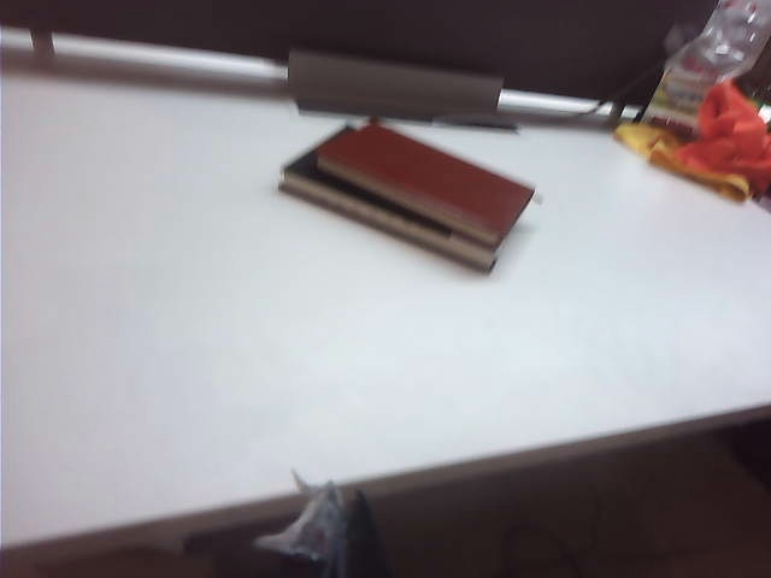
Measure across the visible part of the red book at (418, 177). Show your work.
Physical span ~ 22.0 cm
Endpoints: (332, 140), (516, 219)
Apparent span = sqrt((516 - 332)**2 + (219 - 140)**2) = 200 px
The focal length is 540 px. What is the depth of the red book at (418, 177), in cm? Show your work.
Distance from the camera = focal length * physical span / apparent span = 540 * 22.0 / 200 = 59.4 cm
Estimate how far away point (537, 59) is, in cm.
96.3
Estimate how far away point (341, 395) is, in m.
0.387
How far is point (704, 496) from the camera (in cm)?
138.5
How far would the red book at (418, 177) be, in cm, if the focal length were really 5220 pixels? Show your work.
Distance from the camera = focal length * physical span / apparent span = 5220 * 22.0 / 200 = 574.2 cm
